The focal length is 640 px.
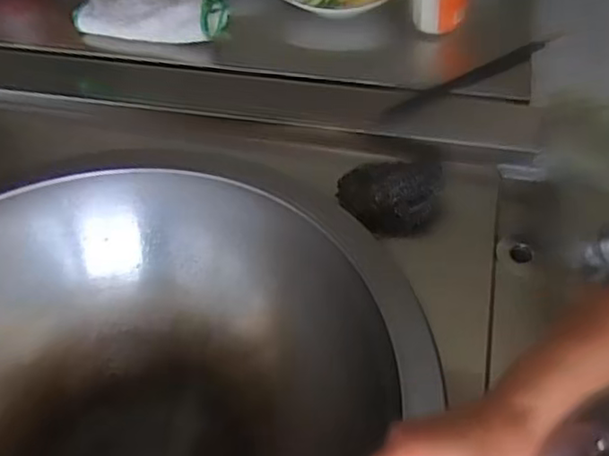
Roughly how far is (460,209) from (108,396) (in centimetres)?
44.5

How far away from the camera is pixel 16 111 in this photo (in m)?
0.855

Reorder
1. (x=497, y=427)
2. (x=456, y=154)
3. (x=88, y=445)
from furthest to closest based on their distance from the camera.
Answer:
(x=456, y=154)
(x=88, y=445)
(x=497, y=427)

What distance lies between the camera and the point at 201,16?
80.1cm

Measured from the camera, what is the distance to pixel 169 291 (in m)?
0.742

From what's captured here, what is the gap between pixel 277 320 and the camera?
2.346ft

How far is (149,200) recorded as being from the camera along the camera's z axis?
2.341 feet

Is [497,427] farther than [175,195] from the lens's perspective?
No

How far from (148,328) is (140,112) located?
265 mm

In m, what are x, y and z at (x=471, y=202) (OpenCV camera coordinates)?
(0.208, -0.031, 0.767)

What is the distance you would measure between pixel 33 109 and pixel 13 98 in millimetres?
26

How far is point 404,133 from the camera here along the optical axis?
0.728 metres

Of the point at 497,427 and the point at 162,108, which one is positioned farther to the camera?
the point at 162,108

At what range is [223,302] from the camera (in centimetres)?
73.5

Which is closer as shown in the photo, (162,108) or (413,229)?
(413,229)

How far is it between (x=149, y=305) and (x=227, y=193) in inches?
6.22

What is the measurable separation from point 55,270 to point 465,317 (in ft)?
1.527

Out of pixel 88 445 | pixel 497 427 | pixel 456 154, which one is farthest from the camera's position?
pixel 456 154

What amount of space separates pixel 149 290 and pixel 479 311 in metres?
0.388

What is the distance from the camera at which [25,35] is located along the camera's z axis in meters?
0.953

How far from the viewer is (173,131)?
0.816 metres

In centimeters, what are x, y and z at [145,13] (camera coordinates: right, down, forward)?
(-19.2, -26.7, 81.3)

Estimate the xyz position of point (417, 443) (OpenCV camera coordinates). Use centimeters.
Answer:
(6.1, 11.4, 33.9)
